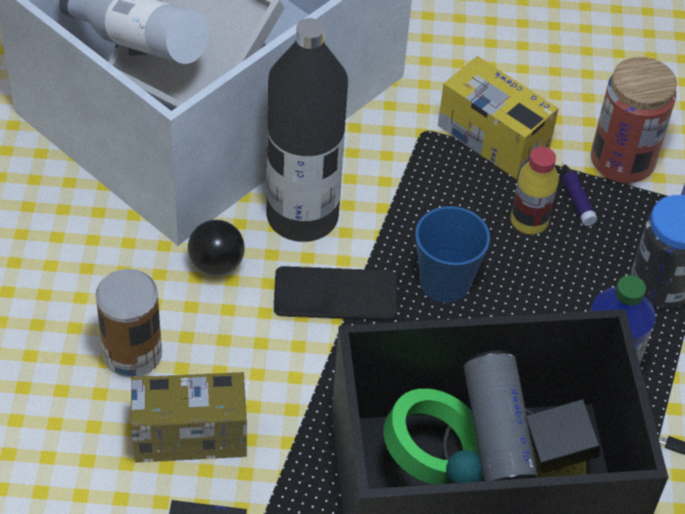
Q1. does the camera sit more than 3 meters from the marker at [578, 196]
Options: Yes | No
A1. No

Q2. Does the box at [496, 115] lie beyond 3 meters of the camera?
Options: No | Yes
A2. No

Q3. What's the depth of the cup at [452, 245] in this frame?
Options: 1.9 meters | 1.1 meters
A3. 1.9 meters

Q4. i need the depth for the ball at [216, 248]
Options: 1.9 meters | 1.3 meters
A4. 1.9 meters

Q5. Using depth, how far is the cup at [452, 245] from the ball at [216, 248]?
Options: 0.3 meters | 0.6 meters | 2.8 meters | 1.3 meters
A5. 0.3 meters

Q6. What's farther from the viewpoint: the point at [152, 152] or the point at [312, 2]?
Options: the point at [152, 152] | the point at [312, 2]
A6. the point at [312, 2]

